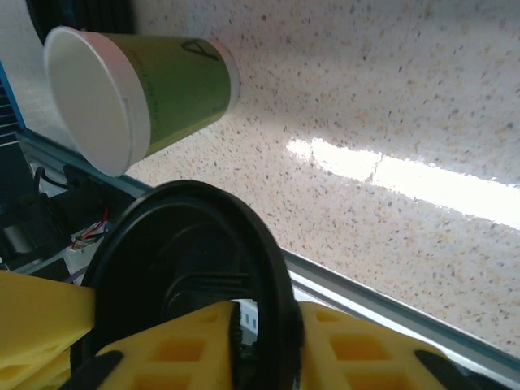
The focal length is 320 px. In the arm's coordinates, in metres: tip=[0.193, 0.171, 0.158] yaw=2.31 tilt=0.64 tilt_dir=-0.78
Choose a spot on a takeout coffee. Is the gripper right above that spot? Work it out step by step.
Takeout coffee: at (175, 85)
Where the gripper would land: (265, 316)
Offset right in the image ≈ -0.127 m
Offset up in the image ≈ 0.044 m
Image right, in the arm's axes = (cos(yaw), sin(yaw)) = (cos(2.31), sin(2.31)) = (-0.674, 0.739)
Image up, in the arm's axes = (-sin(yaw), cos(yaw)) = (-0.739, -0.674)
Move = offset right * image right + offset up * image up = -0.127 * (-0.674, 0.739) + 0.044 * (-0.739, -0.674) = (0.053, -0.124) m
Goal = tip + move = (0.193, 0.171) + (0.053, -0.124) = (0.246, 0.047) m
Length of the move = sqrt(0.053^2 + (-0.124)^2) = 0.135 m
Lined up (within 0.02 m)? 0.135 >= 0.02, so no
